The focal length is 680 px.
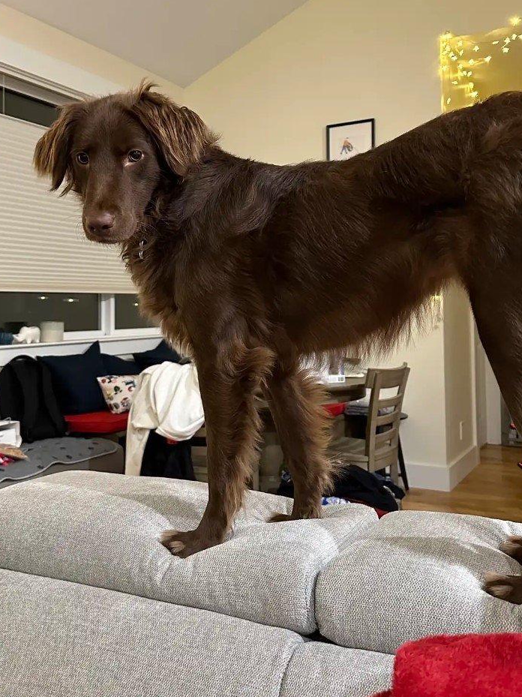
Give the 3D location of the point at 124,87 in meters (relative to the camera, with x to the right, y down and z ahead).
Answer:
(-1.06, -2.02, 5.10)

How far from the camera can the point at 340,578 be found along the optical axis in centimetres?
96

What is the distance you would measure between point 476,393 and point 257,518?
4982 mm

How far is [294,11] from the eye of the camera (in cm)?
540

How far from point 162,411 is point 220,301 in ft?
8.04

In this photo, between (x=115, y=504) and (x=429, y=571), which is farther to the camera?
(x=115, y=504)

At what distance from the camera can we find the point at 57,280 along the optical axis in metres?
4.68

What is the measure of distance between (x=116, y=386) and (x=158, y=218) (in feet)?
11.3

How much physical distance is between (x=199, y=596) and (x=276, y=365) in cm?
42

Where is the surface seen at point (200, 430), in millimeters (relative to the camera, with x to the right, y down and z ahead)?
(-321, 428, 3660)

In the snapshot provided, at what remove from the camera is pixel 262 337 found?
1.19 metres

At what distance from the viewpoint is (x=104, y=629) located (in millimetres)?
1011

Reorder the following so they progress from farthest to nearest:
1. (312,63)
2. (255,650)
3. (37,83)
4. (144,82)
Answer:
(312,63) → (37,83) → (144,82) → (255,650)

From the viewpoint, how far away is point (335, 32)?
5.25 meters

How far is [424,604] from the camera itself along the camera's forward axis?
0.89 metres

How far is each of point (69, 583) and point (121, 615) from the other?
0.15 meters

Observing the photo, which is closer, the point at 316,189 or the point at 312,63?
the point at 316,189

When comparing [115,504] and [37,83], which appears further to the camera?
[37,83]

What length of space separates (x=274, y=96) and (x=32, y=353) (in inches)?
113

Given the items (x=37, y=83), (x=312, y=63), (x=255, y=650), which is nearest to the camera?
(x=255, y=650)

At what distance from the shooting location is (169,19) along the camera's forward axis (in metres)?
4.82

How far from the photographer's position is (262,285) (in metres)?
1.15

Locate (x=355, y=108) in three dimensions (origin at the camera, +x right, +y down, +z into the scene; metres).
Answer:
(0.74, -1.87, 5.17)
